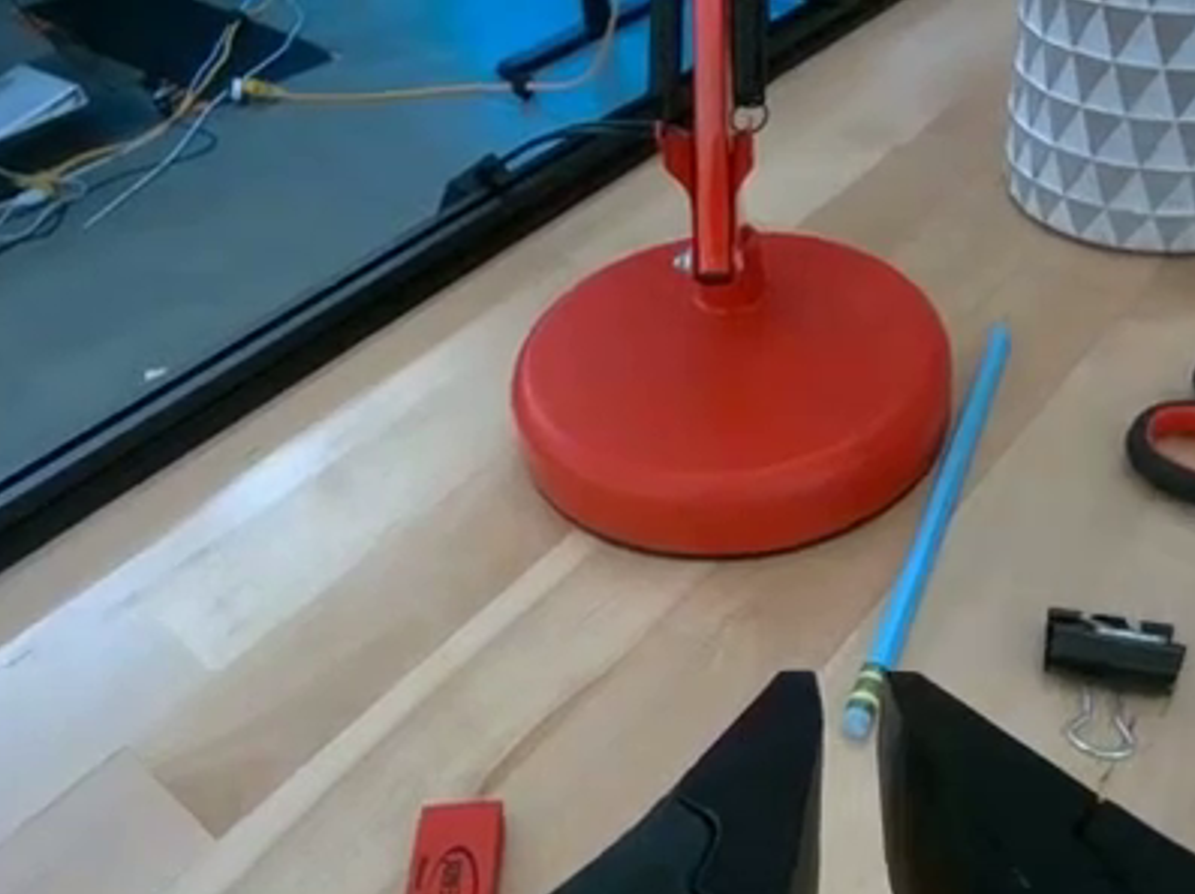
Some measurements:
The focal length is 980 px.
Starting from the middle of the photo, should the arm slide right or left to avoid the black clip? Return JSON.

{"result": "left"}

Which side should I shove the black clip from, right or left, so it slides out of the frame across the closer side edge? Return JSON.

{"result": "left"}

